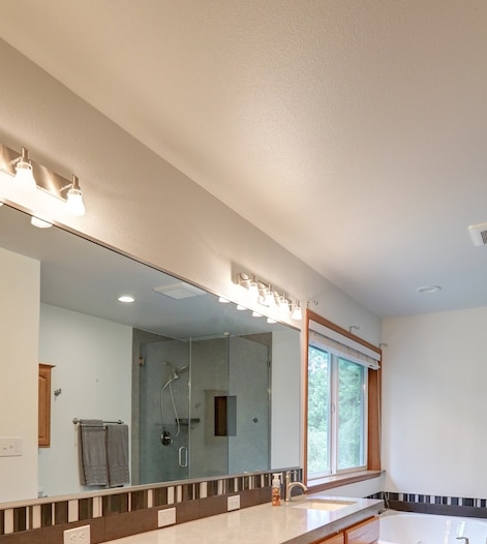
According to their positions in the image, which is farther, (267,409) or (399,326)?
(399,326)

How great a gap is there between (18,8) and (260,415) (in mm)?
2503

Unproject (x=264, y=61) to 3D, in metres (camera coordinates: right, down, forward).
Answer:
(0.07, -0.70, 2.02)

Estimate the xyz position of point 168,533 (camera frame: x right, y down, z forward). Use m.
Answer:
(-0.31, 1.07, 2.36)

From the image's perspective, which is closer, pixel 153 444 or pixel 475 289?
pixel 153 444

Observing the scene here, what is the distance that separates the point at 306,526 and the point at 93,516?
992mm

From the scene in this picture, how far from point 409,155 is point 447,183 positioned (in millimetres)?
406

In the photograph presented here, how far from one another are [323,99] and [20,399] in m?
1.52

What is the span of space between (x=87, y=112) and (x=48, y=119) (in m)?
0.22

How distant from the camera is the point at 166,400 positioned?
2652 mm

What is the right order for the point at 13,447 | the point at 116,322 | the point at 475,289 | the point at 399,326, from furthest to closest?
1. the point at 399,326
2. the point at 475,289
3. the point at 116,322
4. the point at 13,447

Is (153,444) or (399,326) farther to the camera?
(399,326)

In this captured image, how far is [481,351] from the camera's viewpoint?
5.49m

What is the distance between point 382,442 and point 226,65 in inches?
182

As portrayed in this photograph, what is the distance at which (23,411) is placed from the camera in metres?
1.89

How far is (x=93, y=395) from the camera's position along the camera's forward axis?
2.25m

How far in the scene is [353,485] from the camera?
4831 mm

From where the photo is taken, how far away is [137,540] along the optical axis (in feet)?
7.20

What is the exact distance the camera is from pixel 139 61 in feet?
6.59

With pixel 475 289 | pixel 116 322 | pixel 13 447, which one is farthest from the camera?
pixel 475 289

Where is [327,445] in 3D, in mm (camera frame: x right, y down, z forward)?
(706, 1463, 4940)

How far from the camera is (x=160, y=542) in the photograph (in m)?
2.17

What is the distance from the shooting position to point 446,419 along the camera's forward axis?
5.52 metres
